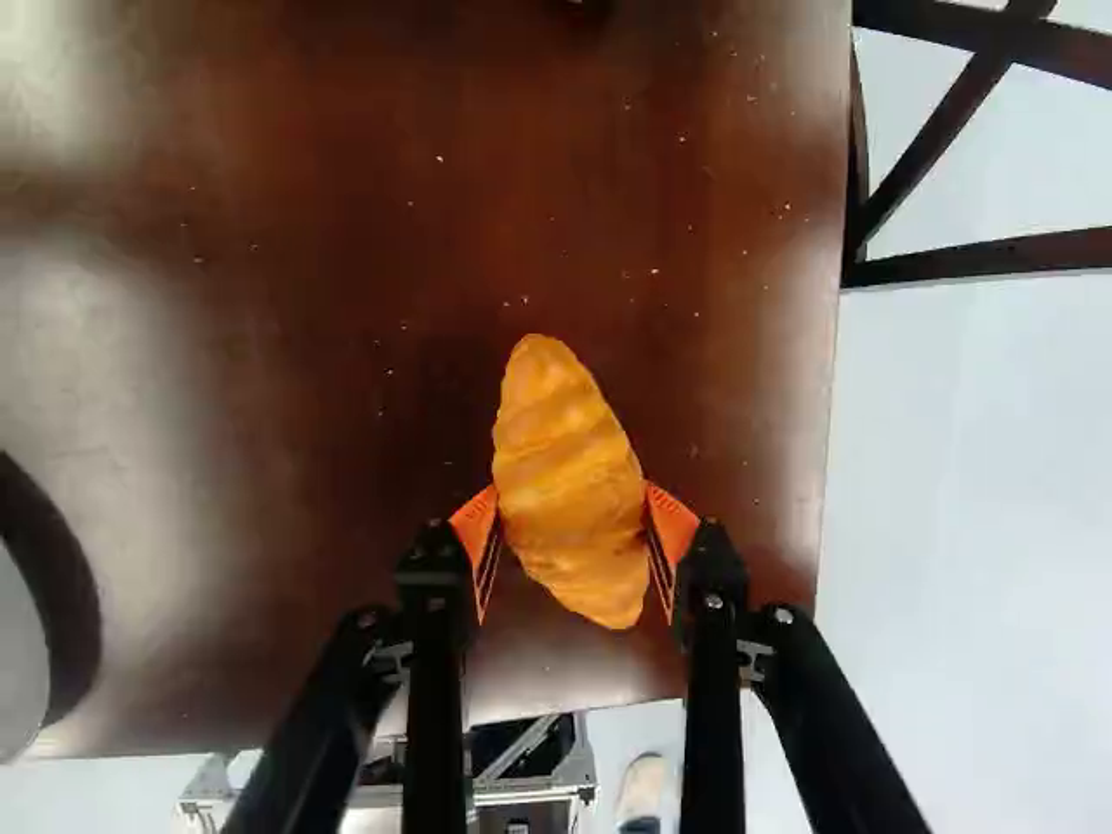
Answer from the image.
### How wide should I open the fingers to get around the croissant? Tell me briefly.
Just about 6.0 cm.

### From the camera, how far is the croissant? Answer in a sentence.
I'd estimate 16.2 cm.

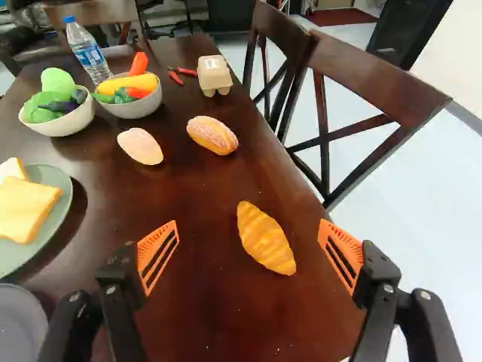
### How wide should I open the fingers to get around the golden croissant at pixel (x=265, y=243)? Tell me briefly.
Just about 6.6 cm.

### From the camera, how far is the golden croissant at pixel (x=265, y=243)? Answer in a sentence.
I'd estimate 27.4 cm.

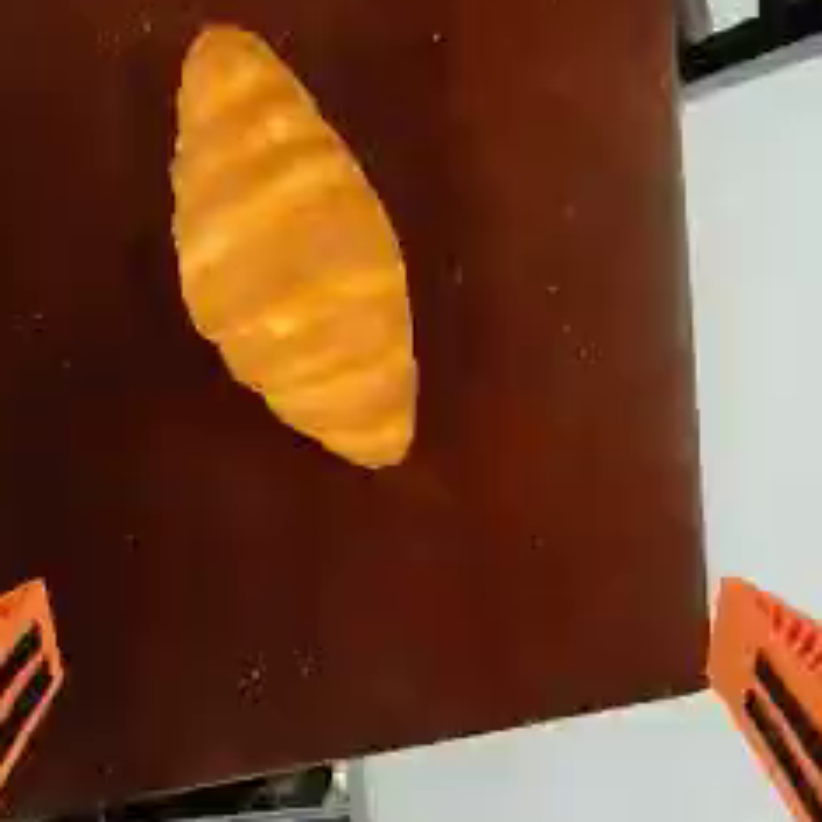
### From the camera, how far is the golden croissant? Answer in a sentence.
I'd estimate 24.4 cm.

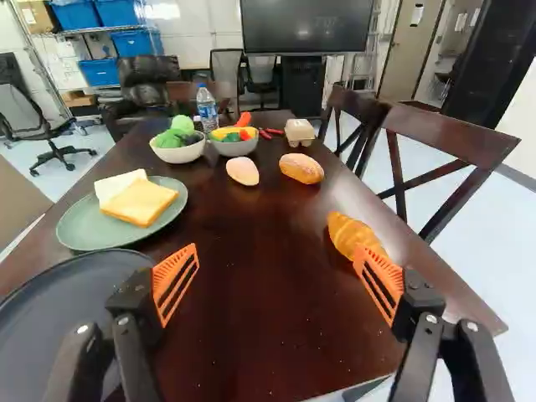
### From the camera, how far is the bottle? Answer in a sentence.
I'd estimate 67.1 cm.

